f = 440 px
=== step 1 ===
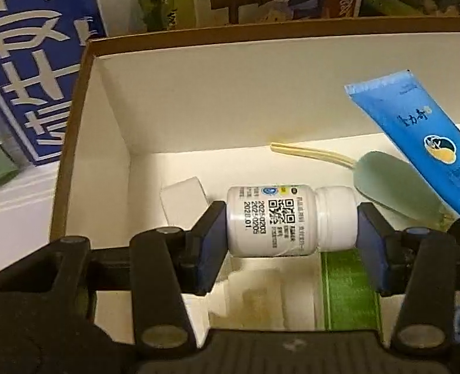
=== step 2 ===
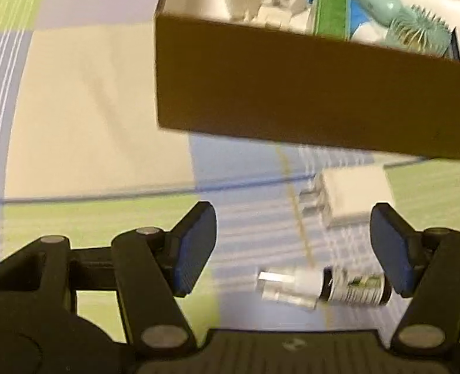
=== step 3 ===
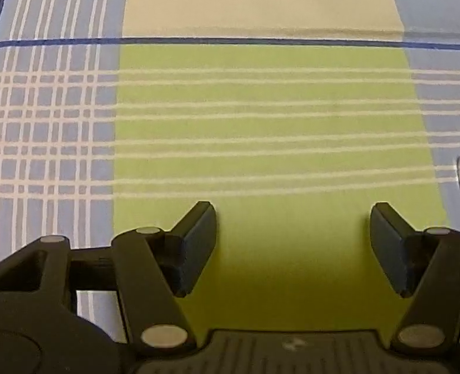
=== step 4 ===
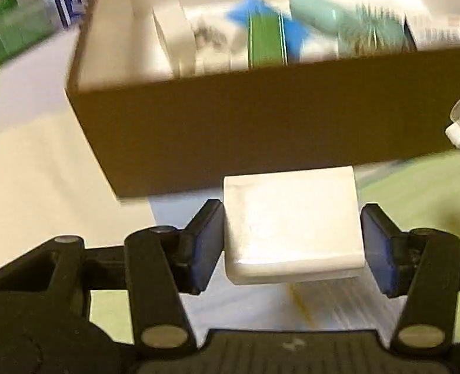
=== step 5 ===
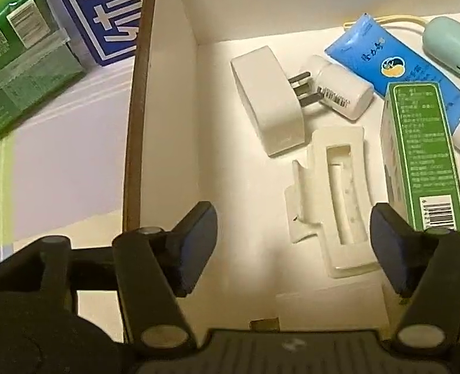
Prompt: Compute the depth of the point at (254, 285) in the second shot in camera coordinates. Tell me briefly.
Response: 0.295 metres or so.

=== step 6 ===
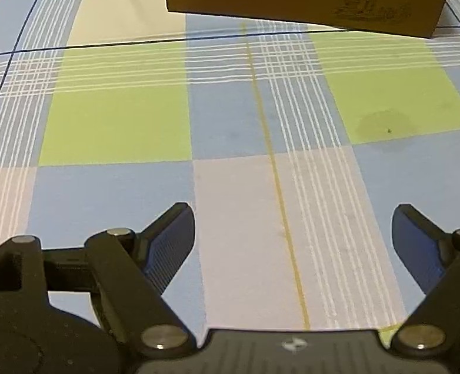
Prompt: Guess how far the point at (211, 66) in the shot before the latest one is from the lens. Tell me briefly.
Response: 0.323 metres, roughly.

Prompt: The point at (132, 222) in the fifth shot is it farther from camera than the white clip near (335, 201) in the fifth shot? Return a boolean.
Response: False

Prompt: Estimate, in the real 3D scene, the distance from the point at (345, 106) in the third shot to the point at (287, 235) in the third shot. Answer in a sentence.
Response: The distance is about 0.067 metres.

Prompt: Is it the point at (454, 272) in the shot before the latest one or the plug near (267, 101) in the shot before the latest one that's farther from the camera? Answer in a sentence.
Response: I think the plug near (267, 101) in the shot before the latest one.

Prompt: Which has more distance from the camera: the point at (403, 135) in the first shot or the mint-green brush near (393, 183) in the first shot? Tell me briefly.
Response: Probably the mint-green brush near (393, 183) in the first shot.

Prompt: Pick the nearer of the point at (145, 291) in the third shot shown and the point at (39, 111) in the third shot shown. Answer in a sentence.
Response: I'd say the point at (145, 291) in the third shot shown.

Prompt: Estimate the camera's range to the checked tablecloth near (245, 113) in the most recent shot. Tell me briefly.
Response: 0.422 metres from the camera.

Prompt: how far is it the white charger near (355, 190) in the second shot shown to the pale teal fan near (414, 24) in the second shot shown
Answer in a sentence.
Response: They're about 0.199 metres apart.

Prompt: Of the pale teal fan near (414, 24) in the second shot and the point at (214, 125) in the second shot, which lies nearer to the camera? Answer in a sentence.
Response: It looks like the point at (214, 125) in the second shot is nearer.

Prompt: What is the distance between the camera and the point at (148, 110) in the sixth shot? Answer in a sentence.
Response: The camera is 0.425 metres from the point at (148, 110) in the sixth shot.

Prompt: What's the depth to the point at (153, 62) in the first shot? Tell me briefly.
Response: About 0.255 metres.

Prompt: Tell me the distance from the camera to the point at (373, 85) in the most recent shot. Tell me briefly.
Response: Roughly 0.442 metres.

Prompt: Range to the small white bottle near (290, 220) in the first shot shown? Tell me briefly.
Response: Looks like 0.147 metres.

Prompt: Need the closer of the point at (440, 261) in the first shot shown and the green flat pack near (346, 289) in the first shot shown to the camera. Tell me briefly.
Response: The point at (440, 261) in the first shot shown.

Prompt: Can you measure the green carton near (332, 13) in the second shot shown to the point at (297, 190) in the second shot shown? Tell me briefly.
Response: Roughly 0.152 metres.

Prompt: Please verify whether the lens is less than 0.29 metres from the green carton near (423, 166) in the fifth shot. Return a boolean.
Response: True

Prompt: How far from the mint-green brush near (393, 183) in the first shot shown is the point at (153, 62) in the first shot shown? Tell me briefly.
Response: 0.178 metres or so.

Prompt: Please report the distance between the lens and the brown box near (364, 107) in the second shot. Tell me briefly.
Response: Approximately 0.296 metres.

